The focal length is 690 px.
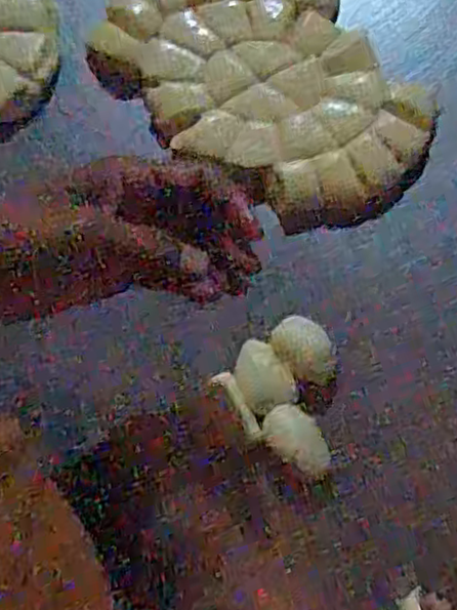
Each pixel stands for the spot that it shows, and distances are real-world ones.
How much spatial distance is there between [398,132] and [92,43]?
0.776 feet

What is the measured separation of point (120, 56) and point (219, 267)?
17.7 centimetres

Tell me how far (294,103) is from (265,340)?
17.0 centimetres

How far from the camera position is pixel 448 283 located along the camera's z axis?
1.552 ft

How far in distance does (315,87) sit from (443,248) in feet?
0.489

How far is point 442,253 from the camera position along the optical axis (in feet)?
1.563

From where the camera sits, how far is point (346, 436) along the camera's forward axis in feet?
1.500

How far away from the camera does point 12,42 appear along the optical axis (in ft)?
1.677

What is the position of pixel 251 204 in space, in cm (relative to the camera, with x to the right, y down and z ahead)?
(1.6, -7.1, 48.8)

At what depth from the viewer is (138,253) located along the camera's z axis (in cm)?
47.3

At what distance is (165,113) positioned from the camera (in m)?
0.500

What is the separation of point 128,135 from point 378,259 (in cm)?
20.2

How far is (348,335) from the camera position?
0.475 meters

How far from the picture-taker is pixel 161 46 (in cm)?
50.5

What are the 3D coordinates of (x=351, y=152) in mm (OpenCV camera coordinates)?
(87, -108, 478)

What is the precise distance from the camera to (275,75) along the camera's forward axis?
0.489 metres

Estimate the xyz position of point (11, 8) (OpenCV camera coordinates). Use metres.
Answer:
(-0.160, -0.218, 0.509)

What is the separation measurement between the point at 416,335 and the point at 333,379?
6.5cm

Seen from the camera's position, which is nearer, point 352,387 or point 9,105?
point 352,387
